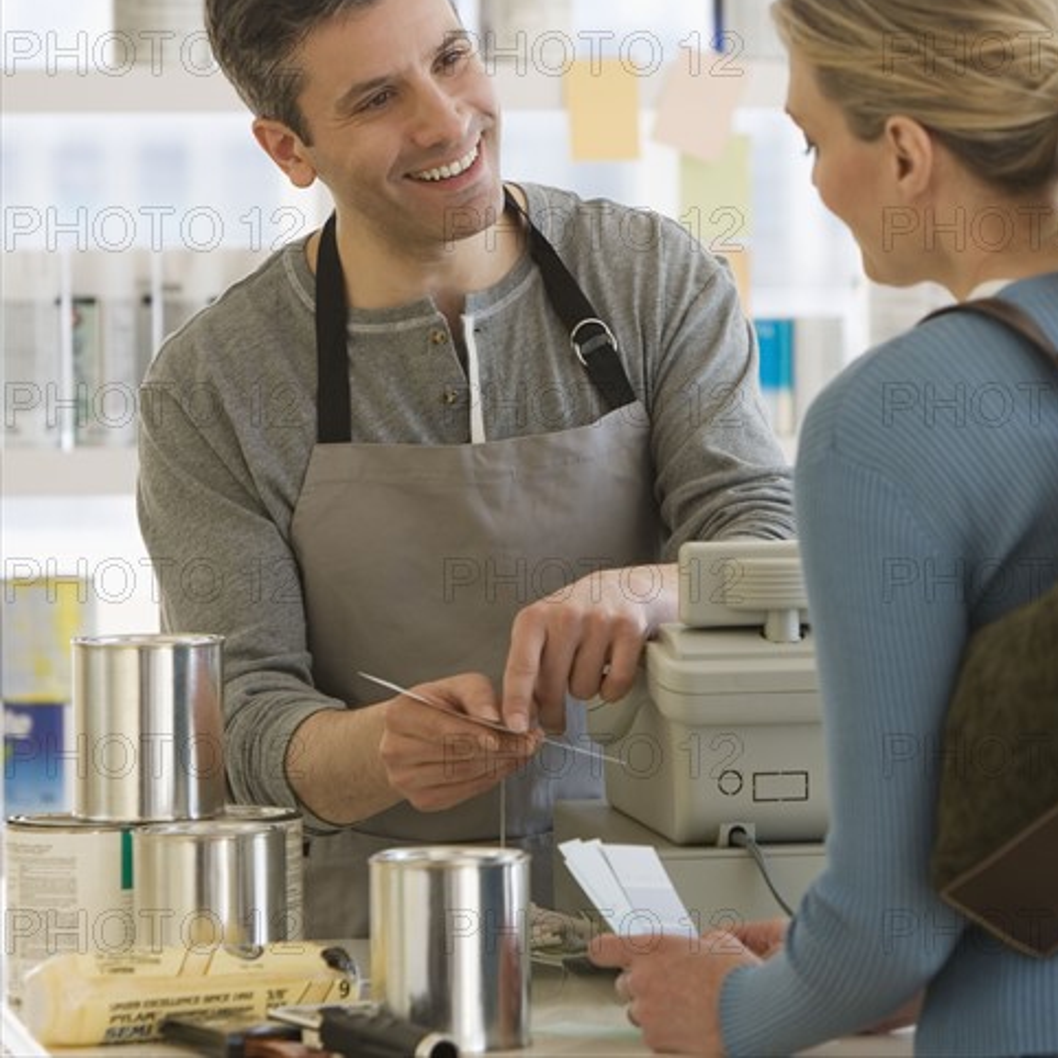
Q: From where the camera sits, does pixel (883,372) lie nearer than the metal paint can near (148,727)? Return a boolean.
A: True
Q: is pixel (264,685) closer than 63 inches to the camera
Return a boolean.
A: False
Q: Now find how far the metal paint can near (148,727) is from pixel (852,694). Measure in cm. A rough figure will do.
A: About 49 centimeters.
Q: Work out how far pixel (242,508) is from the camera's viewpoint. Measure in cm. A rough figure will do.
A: About 241 centimeters.
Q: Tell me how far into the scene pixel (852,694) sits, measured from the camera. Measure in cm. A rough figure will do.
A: About 173 centimeters.
